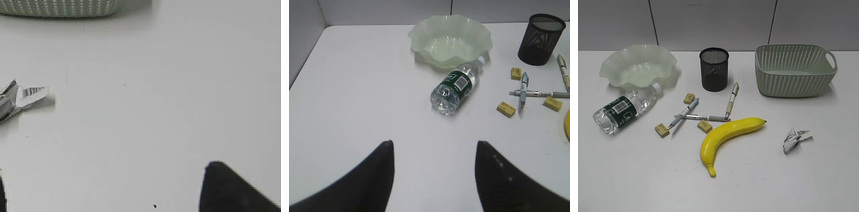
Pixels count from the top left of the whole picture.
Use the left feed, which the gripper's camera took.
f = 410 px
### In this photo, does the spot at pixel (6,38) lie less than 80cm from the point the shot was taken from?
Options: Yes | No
Yes

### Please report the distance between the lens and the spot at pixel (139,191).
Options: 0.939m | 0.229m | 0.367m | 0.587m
0.367m

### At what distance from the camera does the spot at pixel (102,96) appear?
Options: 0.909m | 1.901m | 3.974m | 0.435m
0.435m

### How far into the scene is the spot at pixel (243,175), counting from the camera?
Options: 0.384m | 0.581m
0.384m

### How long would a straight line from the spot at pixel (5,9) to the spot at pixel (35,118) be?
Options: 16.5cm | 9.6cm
16.5cm

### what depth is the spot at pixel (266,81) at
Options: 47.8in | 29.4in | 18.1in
18.1in

